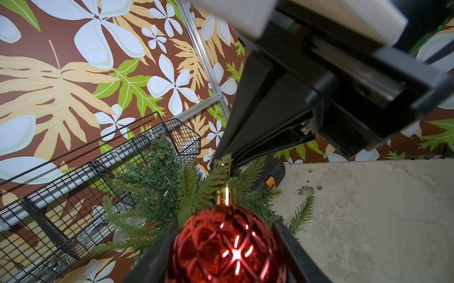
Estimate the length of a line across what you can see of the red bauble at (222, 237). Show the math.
Real span ≈ 4.4 cm
Opposite edges: (176, 237), (273, 237)
Span in the image = 273 - 176 = 97 px
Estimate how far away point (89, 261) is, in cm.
38.9
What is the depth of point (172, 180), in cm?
18.4
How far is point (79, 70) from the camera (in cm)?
41.0
